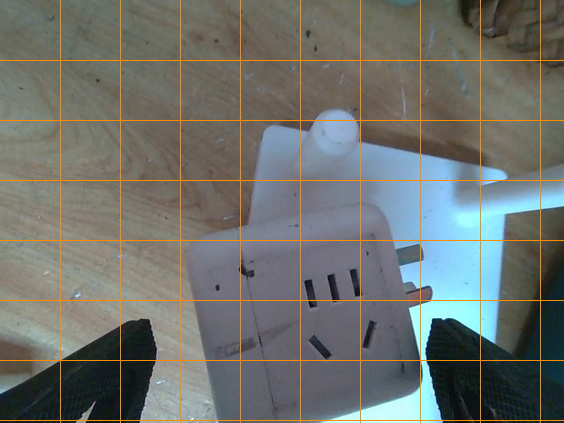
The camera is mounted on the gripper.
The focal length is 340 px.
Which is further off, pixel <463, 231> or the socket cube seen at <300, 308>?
pixel <463, 231>
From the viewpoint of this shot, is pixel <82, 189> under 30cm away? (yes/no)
Yes.
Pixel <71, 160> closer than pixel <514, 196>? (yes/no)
No.
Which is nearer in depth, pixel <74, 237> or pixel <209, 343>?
pixel <209, 343>
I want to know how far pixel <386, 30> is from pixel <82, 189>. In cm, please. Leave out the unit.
17
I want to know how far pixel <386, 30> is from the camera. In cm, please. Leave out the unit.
18
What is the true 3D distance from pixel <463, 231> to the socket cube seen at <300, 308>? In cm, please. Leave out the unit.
11
